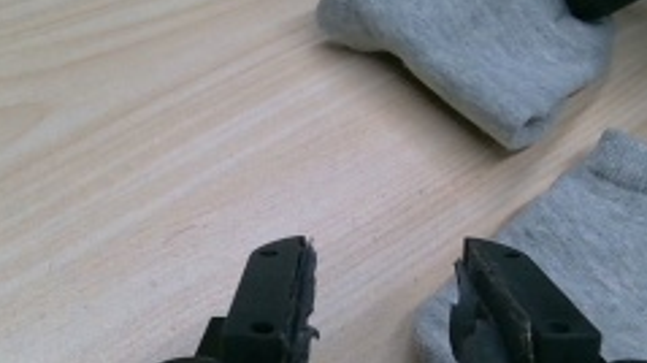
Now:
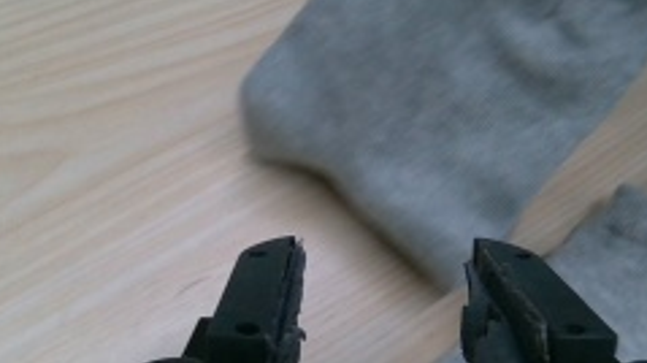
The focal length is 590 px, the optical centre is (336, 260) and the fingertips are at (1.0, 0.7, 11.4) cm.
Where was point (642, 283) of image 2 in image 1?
[628, 225]
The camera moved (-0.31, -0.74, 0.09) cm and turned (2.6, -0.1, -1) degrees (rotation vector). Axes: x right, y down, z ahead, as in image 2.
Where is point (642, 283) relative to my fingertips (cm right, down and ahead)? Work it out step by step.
In image 1: (628, 225)
Lens distortion: small
Corrected for the turn = (628, 225) rotated by (-2.6, 0.1, 1) degrees = (629, 257)
Disparity in y = 257 - 283 = -26 px
Pixels from centre = 257 - 260 = -3 px
Depth = (focal length * move down - pixels from centre * move ahead) / disparity = (590 * (-0.74) - (-3) * 0.09) / (-26) = (-436.6 - (-0.27)) / (-26) = -436.33 / (-26) = 16.8 cm
Right of the camera = (x - centre x) * depth / focal length = (642 - 336) * 16.8 / 590 = 8.7 cm
Down from the camera = (y - centre y) * depth / focal length = (283 - 260) * 16.8 / 590 = 0.7 cm
From the fingertips = (right, down, depth) - fingertips = (8.7, 0.7, 16.8) - (1.0, 0.7, 11.4) = (7.7, 0.0, 5.4) cm
If I closed now, would that point be between the fingertips? no
